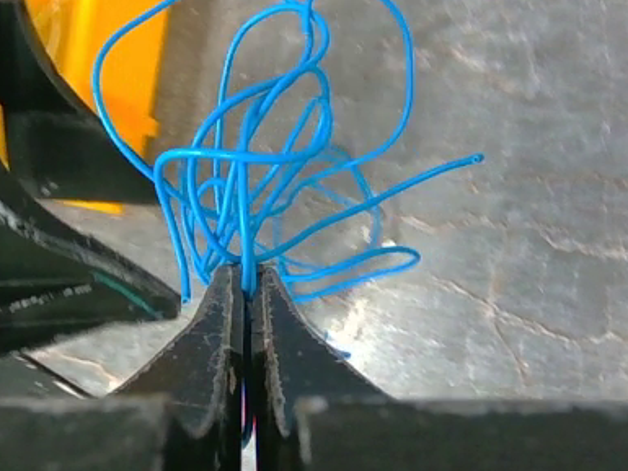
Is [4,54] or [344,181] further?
[344,181]

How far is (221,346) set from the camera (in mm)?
94

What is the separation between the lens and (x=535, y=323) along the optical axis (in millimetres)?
299

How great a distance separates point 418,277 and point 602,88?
0.396 ft

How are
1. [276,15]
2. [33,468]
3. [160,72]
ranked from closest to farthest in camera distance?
[33,468]
[276,15]
[160,72]

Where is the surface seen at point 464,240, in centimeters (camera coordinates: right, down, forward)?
(7.1, 0.2, 31.5)

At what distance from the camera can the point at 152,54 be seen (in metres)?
0.39

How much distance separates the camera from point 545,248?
300 millimetres

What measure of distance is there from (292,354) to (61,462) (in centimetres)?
6.3

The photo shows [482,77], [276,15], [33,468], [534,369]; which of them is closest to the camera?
[33,468]

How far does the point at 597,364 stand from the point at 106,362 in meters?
0.27

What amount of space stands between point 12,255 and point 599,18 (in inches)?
10.75

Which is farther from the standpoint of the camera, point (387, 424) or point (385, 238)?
point (385, 238)

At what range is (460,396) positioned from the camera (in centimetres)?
30.8

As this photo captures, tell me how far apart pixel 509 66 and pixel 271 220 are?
147 millimetres

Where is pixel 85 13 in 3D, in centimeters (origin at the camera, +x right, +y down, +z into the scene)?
(-12.2, -11.9, 32.6)

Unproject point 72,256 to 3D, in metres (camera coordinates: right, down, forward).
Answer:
(-0.084, 0.007, 0.216)

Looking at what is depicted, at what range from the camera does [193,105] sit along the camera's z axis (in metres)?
0.39

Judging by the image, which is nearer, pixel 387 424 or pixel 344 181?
pixel 387 424

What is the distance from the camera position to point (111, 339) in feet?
1.29

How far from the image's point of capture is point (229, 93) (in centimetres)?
37.7

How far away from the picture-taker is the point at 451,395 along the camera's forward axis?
1.017 ft

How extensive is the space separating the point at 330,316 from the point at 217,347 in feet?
0.80
